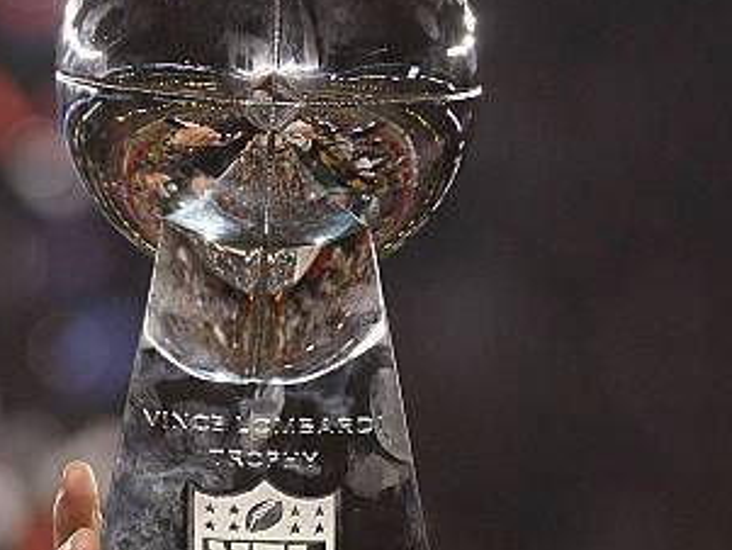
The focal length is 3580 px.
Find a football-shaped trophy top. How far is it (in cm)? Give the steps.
Position in the image: (271, 64)
Opposite edges: (62, 59), (475, 64)
Span in pixels = sqrt((475 - 62)^2 + (64 - 59)^2) = 413 px
Real span: about 18.1 cm
Depth = focal length * real span / span in pixels = 3580 * 18.1 / 413 = 156.9 cm
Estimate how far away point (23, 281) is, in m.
2.388
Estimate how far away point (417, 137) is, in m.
1.570
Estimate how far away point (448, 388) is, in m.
2.279
